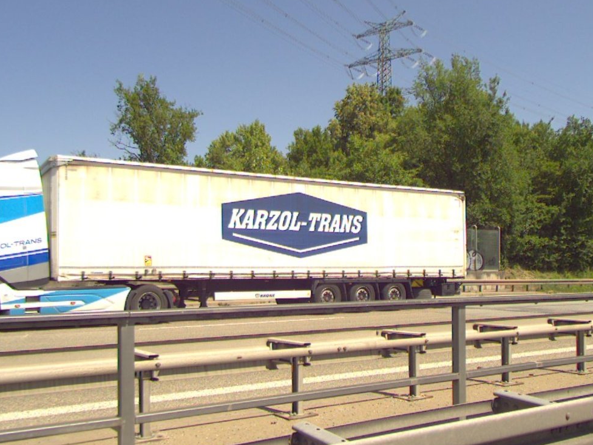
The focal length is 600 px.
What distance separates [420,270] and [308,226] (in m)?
4.74

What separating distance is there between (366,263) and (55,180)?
9.46m

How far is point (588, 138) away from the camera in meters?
52.2

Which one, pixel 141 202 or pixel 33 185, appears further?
pixel 141 202

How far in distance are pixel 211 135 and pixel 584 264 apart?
32.5 metres

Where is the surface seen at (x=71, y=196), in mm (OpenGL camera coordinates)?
(-5354, 597, -14146)

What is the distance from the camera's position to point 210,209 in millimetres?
15965

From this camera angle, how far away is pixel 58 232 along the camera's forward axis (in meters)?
13.9

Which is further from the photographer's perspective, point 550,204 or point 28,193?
point 550,204

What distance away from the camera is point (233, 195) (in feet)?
53.7

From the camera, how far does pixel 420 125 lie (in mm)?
36666

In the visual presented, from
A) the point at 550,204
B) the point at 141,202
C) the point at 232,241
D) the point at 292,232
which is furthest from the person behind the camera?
the point at 550,204

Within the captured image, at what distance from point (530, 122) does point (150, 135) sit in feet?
105

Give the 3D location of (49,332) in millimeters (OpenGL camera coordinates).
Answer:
(-4903, -2106, -11677)

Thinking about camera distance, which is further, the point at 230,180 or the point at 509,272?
the point at 509,272

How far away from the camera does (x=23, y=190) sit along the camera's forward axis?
13.6m

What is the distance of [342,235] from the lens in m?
18.3

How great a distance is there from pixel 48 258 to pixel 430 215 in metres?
12.3

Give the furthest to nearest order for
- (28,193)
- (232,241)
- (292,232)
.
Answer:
(292,232) → (232,241) → (28,193)

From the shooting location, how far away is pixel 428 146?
3709 centimetres

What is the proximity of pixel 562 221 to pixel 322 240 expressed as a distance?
31614 mm

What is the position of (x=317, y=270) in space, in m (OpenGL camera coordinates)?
(0.63, -1.37, -17.67)

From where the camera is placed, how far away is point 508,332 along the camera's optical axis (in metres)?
6.48
